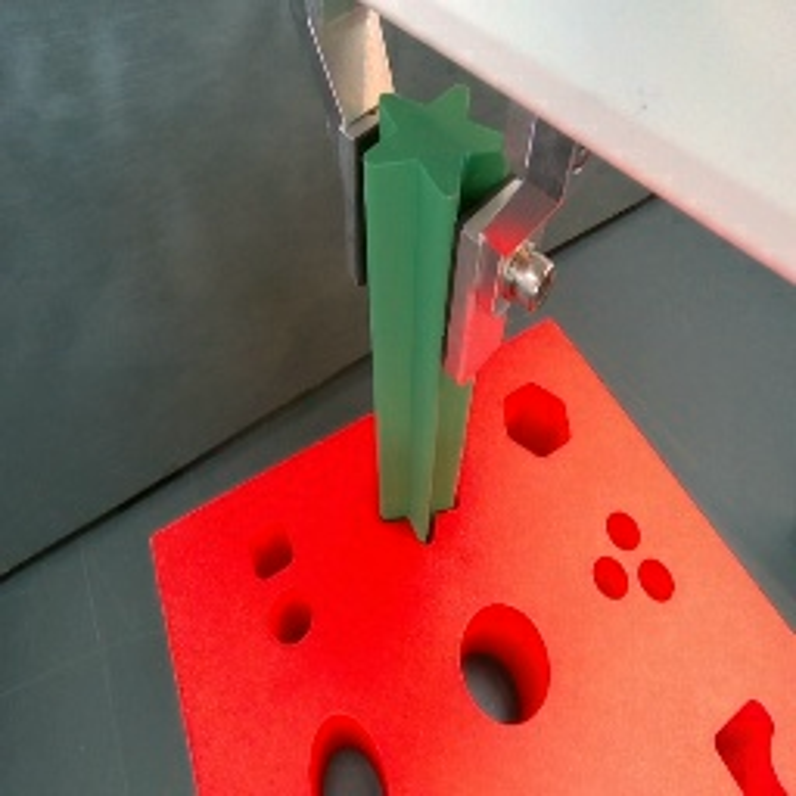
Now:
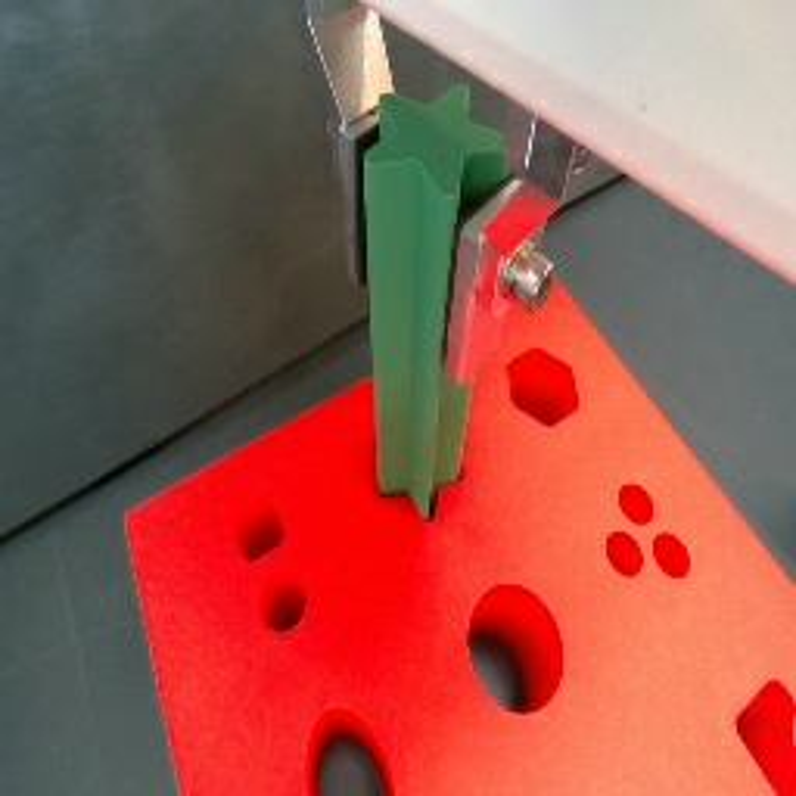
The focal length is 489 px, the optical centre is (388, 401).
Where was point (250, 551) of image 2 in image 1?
[262, 570]
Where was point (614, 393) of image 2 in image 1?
[604, 425]
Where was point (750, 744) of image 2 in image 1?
[734, 763]
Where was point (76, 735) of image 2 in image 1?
[102, 739]
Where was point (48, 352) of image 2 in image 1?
[83, 387]
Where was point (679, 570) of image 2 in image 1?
[663, 594]
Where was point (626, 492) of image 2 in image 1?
[614, 520]
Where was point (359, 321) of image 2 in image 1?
[361, 358]
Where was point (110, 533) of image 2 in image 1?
[135, 553]
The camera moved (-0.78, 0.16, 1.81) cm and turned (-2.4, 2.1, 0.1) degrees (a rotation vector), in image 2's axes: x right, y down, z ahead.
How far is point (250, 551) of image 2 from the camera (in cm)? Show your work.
Match in image 1: (262, 570)
Lens distortion: small, but non-square pixels can throw off triangulation
Depth by eye: about 20.8 cm
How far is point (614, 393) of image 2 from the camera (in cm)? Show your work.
Match in image 1: (604, 425)
Lens distortion: small
With the camera's turn undone = (604, 425) rotated by (2.4, -2.1, -0.1) degrees = (583, 404)
Shift in x = 583 - 614 = -31 px
Pixels from centre = 583 - 388 = 195 px
Depth = (focal length * move right - pixels from centre * move ahead) / shift = (489 * (-0.78) - 195 * 1.81) / (-31) = (-381.42 - 352.95) / (-31) = -734.37 / (-31) = 23.7 cm
